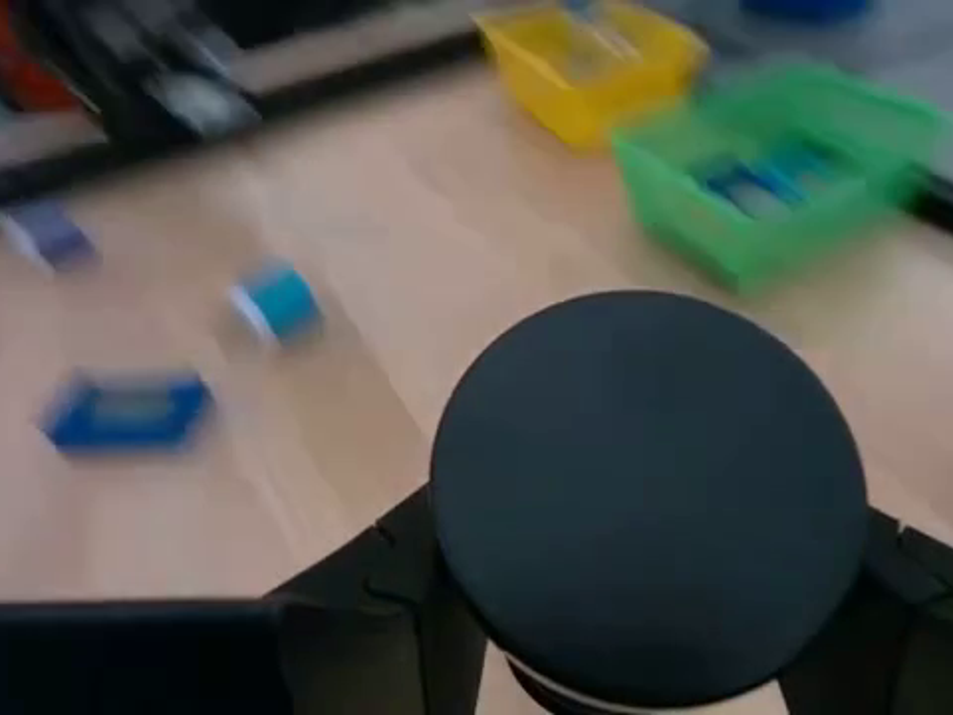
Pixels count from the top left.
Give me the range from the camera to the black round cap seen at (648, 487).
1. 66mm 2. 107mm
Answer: 1.
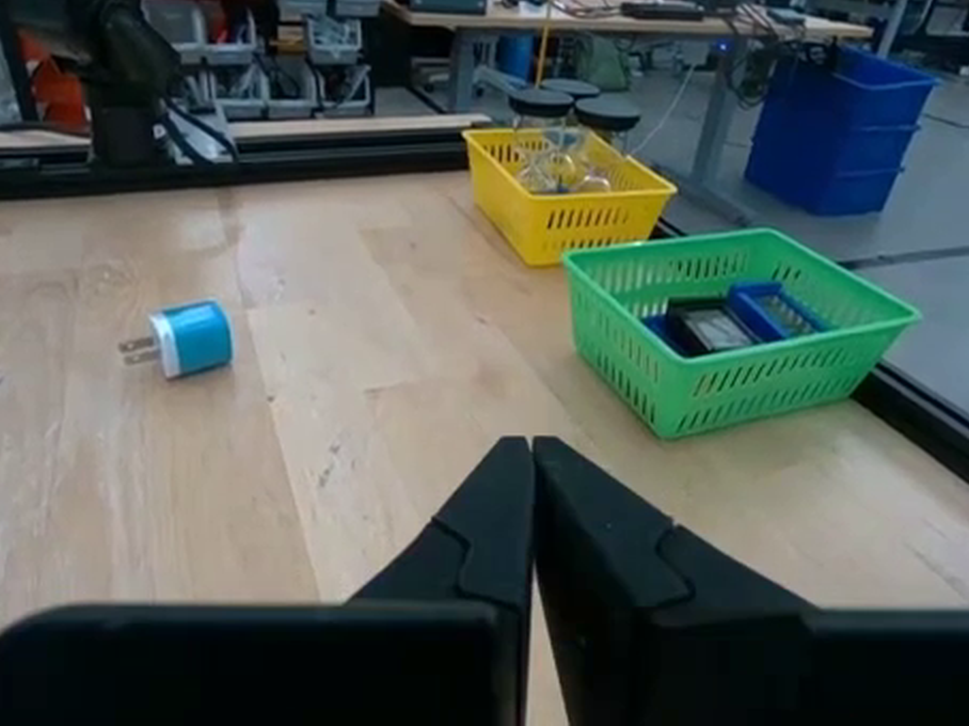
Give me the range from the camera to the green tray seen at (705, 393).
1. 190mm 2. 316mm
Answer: 2.
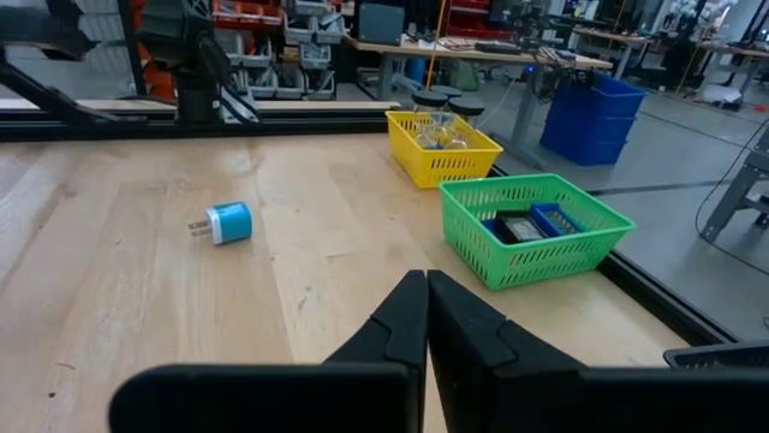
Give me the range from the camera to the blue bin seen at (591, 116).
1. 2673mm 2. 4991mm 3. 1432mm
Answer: 1.
